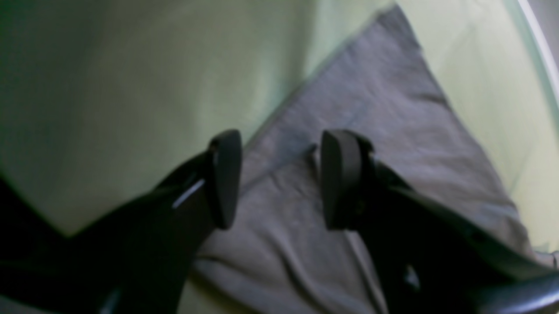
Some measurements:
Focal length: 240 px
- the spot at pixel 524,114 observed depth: 16 inches
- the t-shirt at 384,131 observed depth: 11 inches
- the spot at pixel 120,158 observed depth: 7 inches
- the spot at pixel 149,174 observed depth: 7 inches
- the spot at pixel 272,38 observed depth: 9 inches
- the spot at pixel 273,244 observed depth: 8 inches
